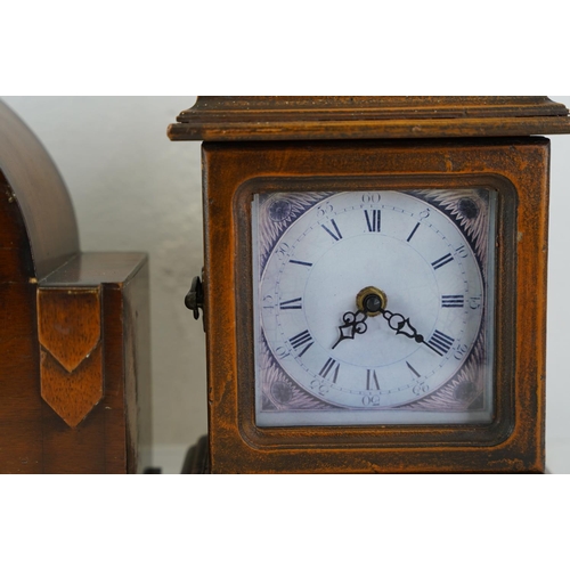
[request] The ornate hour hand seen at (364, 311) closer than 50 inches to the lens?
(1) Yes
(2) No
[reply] (1) Yes
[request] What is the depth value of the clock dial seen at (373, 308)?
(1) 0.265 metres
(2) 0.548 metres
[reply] (2) 0.548 metres
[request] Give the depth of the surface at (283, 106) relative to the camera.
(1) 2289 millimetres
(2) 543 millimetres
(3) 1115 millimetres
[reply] (2) 543 millimetres
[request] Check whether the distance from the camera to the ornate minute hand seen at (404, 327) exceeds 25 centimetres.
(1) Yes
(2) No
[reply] (1) Yes
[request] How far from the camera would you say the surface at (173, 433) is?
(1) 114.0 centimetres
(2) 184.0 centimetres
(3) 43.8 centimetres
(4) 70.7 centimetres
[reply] (4) 70.7 centimetres
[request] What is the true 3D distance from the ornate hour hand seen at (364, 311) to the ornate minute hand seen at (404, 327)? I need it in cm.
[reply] 1.9 centimetres
